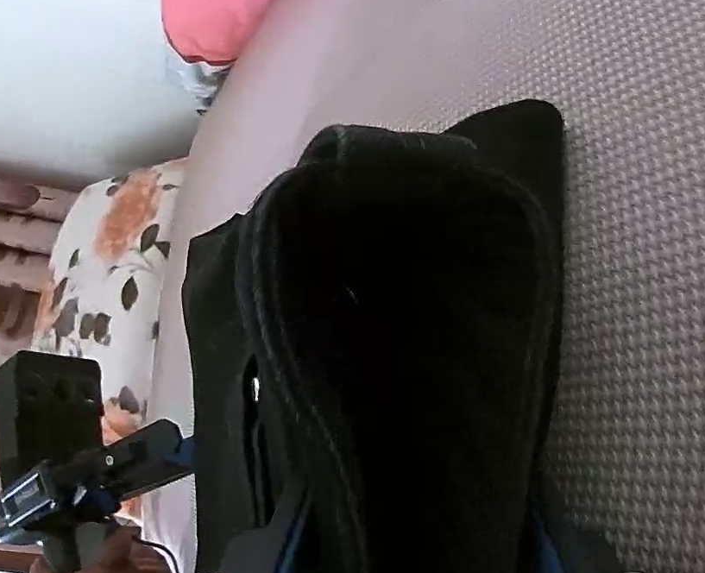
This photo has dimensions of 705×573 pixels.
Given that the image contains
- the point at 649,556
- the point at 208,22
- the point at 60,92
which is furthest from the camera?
the point at 60,92

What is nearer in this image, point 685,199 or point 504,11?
point 685,199

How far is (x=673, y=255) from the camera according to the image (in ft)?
0.295

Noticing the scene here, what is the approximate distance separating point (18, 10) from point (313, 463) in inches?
33.55

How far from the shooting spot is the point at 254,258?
3.11 inches

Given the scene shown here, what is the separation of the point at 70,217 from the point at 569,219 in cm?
107.1

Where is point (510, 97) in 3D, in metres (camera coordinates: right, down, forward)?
(0.045, -0.057, 0.146)

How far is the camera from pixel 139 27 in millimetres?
667

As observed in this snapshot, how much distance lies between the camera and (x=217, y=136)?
0.600m

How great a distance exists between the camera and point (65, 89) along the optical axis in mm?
819

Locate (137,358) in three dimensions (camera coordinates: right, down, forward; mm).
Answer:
(-327, 100, 757)

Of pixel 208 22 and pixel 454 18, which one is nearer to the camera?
pixel 454 18

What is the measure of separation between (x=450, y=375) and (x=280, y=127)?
0.297 meters

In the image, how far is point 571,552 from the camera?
0.250 feet

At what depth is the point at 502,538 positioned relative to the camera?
8.6 centimetres

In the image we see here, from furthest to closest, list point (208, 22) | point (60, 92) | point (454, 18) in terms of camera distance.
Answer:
1. point (60, 92)
2. point (208, 22)
3. point (454, 18)

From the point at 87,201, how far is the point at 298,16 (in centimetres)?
73.9

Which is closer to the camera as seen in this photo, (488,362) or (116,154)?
(488,362)

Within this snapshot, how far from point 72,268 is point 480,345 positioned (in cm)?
96.2

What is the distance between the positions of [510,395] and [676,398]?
32 millimetres

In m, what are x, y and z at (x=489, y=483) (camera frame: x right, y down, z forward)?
(0.025, 0.036, 0.090)

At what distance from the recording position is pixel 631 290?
98 mm

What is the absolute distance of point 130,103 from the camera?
2.874 ft
